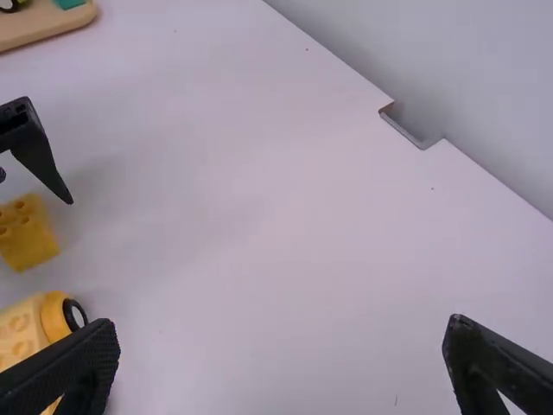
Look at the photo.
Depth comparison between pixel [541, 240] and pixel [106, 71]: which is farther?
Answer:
pixel [106, 71]
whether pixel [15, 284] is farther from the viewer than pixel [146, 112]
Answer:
no
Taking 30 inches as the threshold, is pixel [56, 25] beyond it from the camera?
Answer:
no
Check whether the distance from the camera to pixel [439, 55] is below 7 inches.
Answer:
no
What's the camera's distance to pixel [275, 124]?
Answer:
about 13.4 inches
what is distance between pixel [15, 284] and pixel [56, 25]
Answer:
about 13.0 inches
